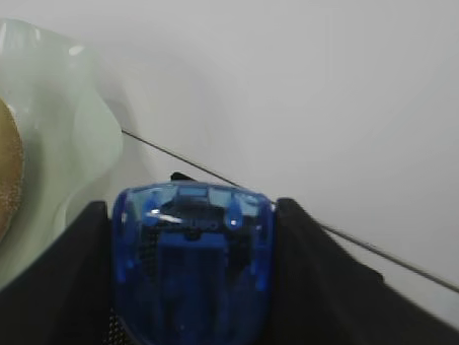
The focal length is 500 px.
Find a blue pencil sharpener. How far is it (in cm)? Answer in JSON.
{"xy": [194, 243], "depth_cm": 10.9}
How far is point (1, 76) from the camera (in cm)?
34.9
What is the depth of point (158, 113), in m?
0.335
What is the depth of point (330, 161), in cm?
28.4
